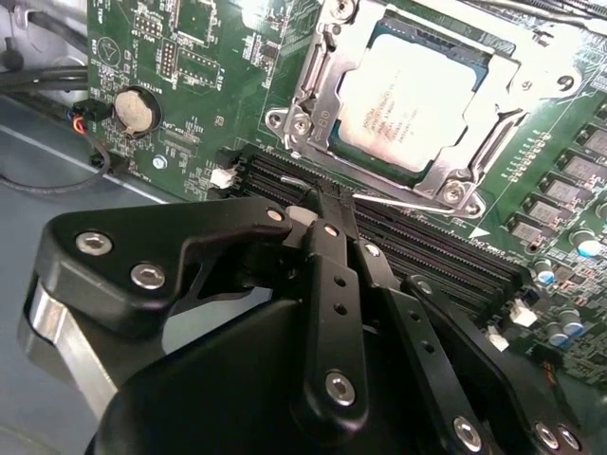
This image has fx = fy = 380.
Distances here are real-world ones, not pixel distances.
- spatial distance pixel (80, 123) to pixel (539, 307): 21.8 centimeters
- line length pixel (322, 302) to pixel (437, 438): 3.2 centimeters
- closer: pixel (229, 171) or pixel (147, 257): pixel (147, 257)
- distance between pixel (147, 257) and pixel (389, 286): 6.7 centimeters
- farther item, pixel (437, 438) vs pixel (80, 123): pixel (80, 123)
